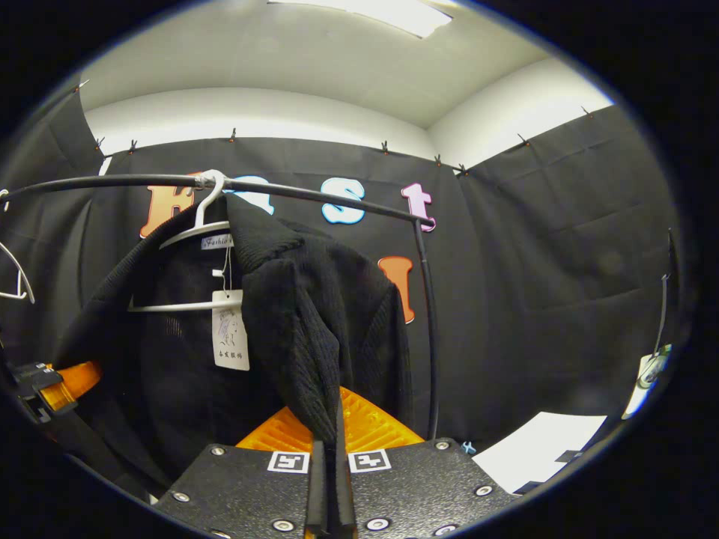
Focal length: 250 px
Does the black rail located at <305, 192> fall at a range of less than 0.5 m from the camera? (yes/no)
yes
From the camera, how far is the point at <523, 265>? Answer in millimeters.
1052 mm
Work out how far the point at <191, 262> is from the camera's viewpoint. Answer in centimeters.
22.6 cm
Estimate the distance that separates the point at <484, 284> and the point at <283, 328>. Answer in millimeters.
1337 mm
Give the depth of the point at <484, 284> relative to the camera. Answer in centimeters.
122.9 cm
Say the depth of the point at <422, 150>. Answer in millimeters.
2003 mm
